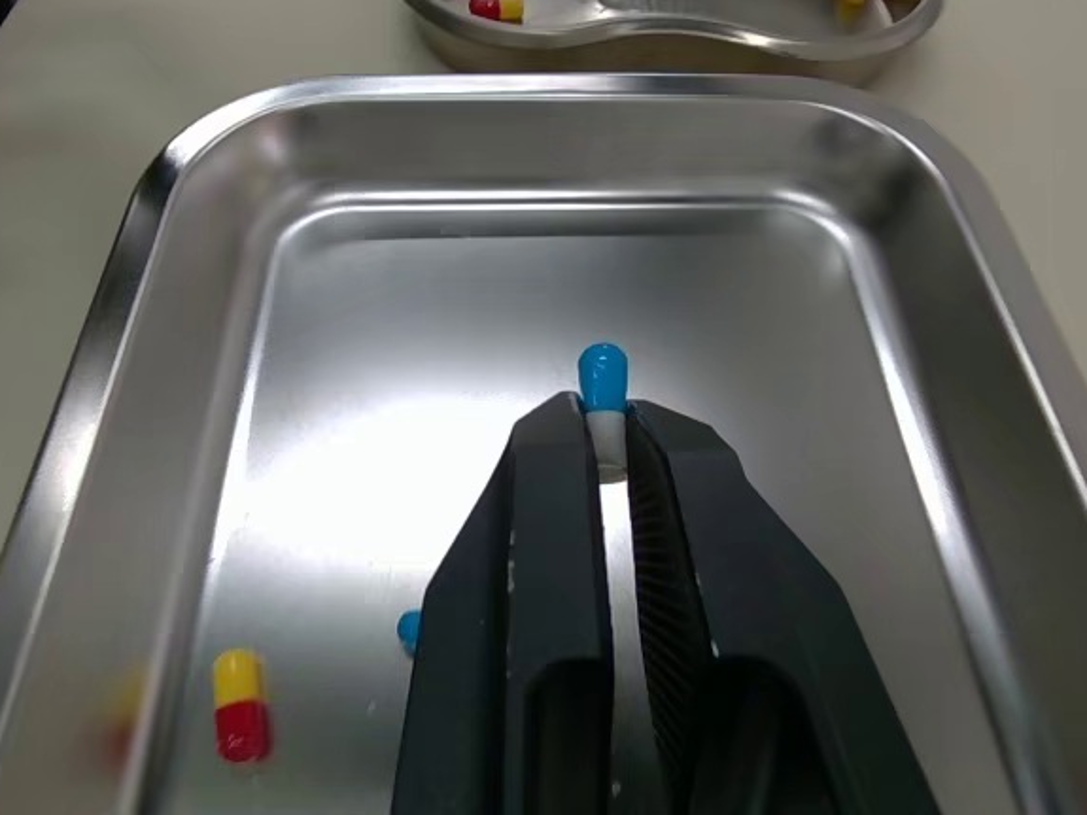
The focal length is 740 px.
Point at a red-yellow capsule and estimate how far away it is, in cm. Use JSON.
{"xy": [241, 711], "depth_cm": 13.5}
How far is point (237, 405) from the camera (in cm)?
17.4
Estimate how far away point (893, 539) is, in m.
0.161
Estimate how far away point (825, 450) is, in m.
0.173
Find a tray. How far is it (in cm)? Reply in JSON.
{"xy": [354, 275], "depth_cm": 19.8}
